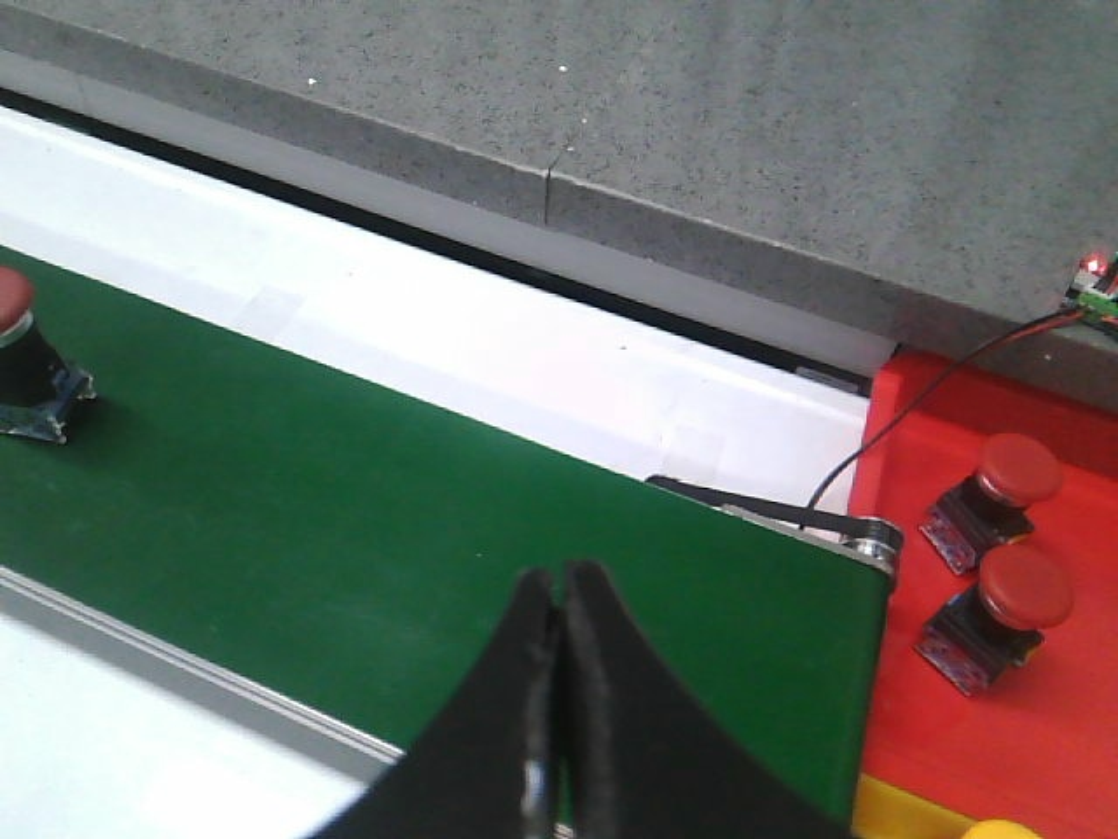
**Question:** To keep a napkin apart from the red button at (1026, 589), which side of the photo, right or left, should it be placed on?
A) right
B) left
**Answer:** B

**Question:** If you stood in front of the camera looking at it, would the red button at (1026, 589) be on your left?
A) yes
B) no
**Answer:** A

